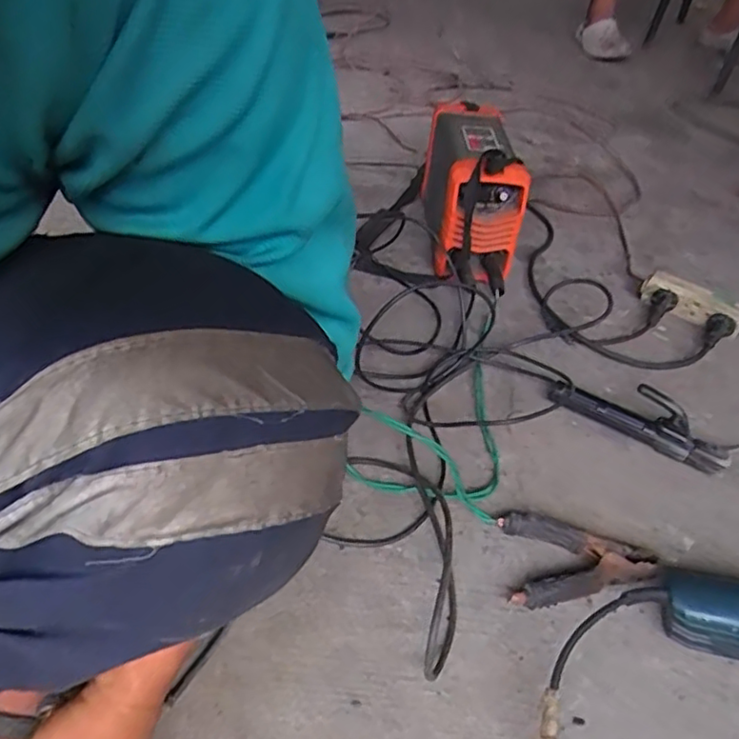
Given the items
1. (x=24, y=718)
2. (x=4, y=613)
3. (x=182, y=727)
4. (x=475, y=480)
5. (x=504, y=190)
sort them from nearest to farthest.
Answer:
(x=4, y=613) → (x=24, y=718) → (x=182, y=727) → (x=475, y=480) → (x=504, y=190)

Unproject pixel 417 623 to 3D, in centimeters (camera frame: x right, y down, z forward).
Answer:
(4.0, 21.3, 53.3)

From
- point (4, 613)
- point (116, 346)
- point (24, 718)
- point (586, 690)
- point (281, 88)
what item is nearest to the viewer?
point (116, 346)

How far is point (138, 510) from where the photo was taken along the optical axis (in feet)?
0.560

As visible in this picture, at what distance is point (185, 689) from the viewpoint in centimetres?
47.9

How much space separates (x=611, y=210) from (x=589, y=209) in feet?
0.136

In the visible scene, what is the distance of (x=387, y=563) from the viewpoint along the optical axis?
573 mm

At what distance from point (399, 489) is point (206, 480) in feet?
1.522

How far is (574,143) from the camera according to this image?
136.3 centimetres

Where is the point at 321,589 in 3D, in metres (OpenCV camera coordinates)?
(-0.042, 0.191, 0.551)

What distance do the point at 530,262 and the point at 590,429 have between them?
31.3 cm

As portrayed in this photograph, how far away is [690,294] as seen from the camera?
0.863 meters

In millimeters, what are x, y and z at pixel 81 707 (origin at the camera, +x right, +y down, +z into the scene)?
(-166, 194, 364)

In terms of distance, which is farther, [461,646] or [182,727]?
[461,646]

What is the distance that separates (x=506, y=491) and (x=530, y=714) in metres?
0.213

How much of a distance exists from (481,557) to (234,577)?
433mm

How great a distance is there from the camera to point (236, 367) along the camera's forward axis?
7.15 inches

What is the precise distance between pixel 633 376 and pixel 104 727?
0.672m

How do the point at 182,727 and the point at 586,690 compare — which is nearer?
the point at 182,727

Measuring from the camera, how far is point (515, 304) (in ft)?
2.812

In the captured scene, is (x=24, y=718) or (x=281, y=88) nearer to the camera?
(x=281, y=88)

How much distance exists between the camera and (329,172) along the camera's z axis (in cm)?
25.3

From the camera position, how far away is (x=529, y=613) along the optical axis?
1.788 ft
